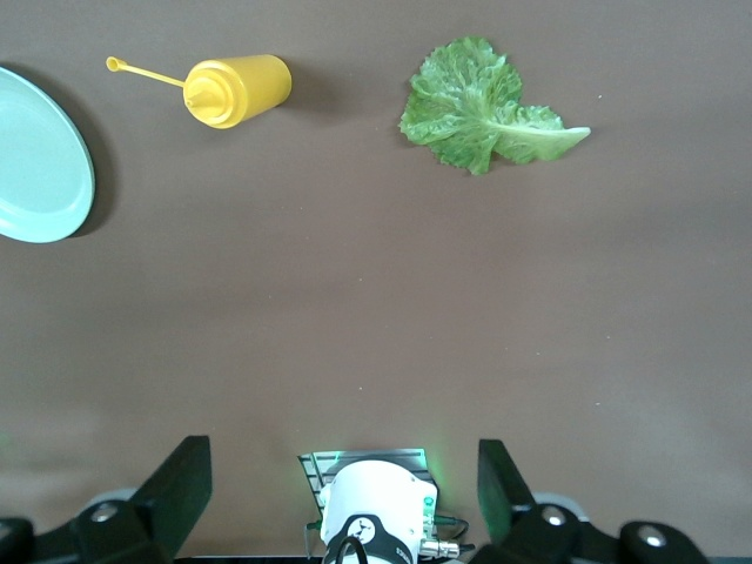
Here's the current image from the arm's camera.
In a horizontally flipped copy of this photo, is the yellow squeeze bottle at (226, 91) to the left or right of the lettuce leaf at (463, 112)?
right
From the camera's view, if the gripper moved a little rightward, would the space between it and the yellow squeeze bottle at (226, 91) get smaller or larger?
larger
